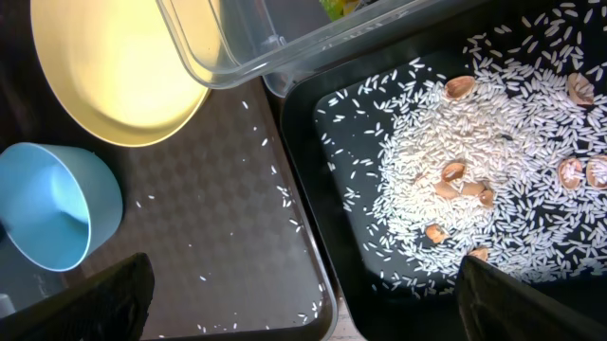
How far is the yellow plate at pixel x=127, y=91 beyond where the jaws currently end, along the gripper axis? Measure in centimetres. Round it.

approximately 20 centimetres

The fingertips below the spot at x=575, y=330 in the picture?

no

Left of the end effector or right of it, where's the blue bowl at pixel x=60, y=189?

left

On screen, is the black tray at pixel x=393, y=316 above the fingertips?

no

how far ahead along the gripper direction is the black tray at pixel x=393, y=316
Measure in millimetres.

approximately 89 millimetres

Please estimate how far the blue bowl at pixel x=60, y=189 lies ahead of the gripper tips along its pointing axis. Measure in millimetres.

approximately 209 millimetres

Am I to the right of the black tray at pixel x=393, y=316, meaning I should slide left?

no

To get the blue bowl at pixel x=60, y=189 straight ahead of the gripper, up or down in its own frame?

down

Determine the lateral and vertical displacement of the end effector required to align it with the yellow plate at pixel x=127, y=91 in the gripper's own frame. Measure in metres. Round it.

left by 0.15 metres, up by 0.02 metres

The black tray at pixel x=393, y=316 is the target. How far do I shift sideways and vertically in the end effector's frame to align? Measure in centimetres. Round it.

right by 7 centimetres, down by 12 centimetres

